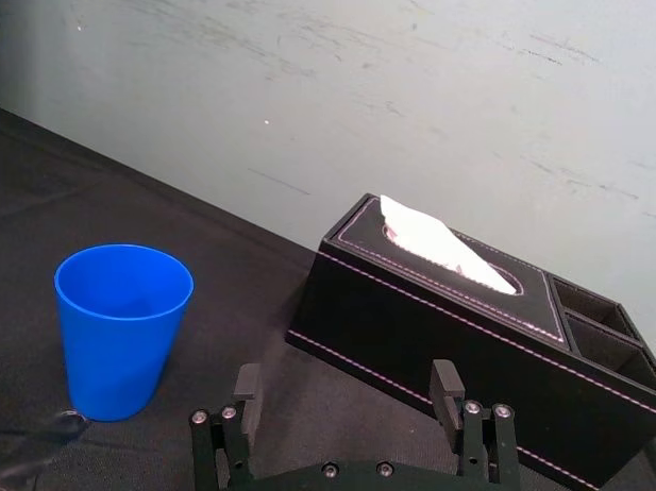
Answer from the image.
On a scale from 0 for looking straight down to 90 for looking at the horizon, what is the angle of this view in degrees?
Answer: 62 deg.
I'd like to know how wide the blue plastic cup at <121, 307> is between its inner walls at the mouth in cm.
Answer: 6 cm.
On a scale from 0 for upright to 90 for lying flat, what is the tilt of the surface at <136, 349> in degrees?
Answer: 6 deg.
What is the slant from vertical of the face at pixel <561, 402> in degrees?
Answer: 1 deg.
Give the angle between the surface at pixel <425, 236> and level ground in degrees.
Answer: 39 deg.
